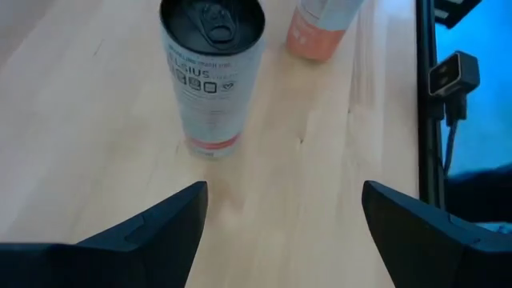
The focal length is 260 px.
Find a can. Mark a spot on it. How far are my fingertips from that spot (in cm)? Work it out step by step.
Where the fingertips would meet: pixel (282, 192), depth ≈ 11.0 cm
Can: pixel (212, 29), depth ≈ 13.3 cm
Forward = object depth - fingertip depth = 13.3 - 11.0 = 2.3 cm
Right of the fingertips ≈ -3.4 cm
Down from the fingertips ≈ -8.0 cm
Total distance = √(forward² + right² + down²) = √(2.3² + (-3.4)² + (-8.0)²) = 9.0 cm
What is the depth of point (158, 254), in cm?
6.7
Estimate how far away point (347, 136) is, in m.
0.300
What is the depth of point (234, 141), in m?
0.236
